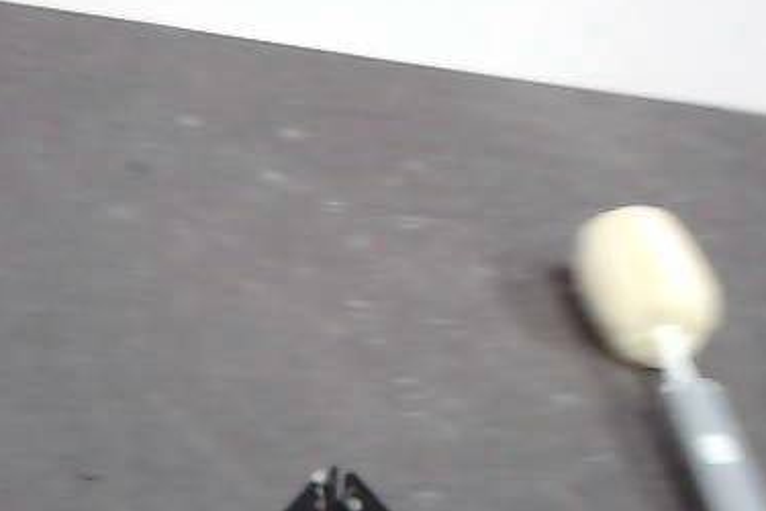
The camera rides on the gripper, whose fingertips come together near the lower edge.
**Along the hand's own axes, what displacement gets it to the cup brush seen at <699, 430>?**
140 mm right, 94 mm down and 206 mm forward

